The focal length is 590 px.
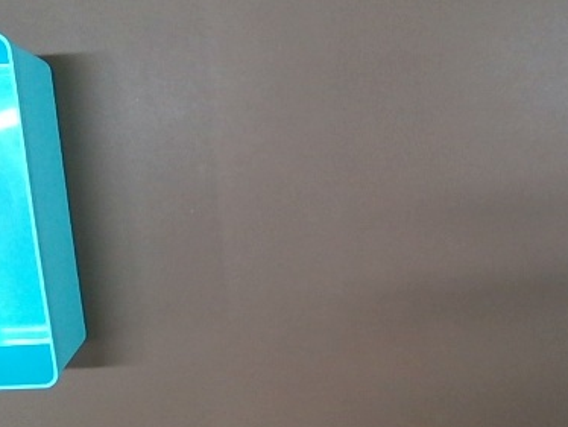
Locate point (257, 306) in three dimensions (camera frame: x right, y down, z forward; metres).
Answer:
(-0.029, 0.101, 0.638)

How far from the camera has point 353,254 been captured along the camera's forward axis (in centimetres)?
62.8

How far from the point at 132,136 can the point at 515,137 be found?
398 mm

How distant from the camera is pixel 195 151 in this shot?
2.049ft

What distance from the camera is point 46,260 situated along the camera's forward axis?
1.823 ft

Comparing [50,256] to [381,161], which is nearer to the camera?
[50,256]

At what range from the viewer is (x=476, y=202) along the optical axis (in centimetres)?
61.8

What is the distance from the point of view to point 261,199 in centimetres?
62.6

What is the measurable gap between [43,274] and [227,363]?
0.218 meters

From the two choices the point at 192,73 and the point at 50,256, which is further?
the point at 192,73

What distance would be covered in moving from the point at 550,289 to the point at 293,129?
0.326 metres

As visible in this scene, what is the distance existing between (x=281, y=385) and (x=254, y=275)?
0.128 m

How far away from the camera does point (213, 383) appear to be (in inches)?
25.52

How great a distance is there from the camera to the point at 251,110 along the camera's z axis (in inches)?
24.34

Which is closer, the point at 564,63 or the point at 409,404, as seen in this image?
the point at 564,63

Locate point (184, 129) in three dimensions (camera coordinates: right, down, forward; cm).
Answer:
(-10.3, -8.5, 62.3)

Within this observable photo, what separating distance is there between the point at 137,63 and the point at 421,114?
0.969 ft

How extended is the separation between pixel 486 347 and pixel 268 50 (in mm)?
393

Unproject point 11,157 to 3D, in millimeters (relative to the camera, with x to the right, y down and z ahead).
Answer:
(-288, -58, 636)

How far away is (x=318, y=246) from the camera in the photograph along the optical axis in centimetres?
62.9

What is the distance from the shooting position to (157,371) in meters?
0.649
